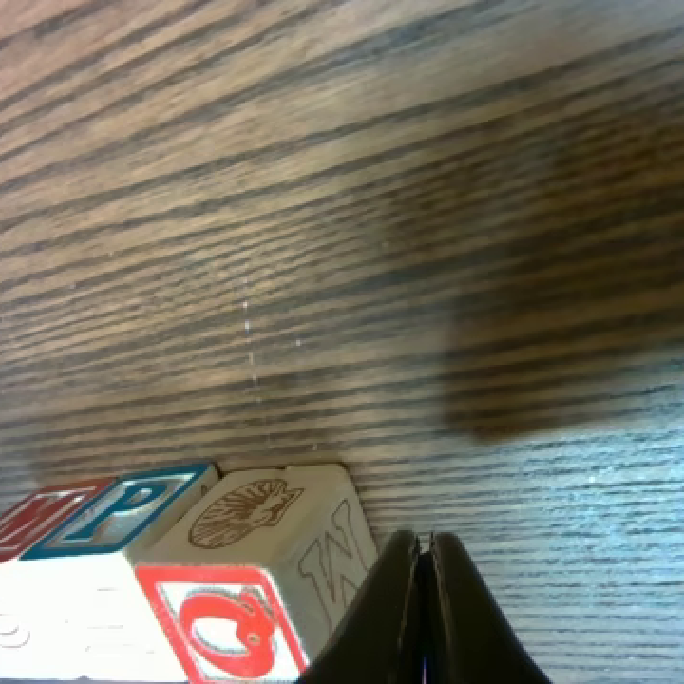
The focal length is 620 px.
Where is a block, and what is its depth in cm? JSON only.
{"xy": [251, 572], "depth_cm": 9.7}
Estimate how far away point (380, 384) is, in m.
0.11
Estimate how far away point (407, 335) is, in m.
0.11
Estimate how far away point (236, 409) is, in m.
0.13
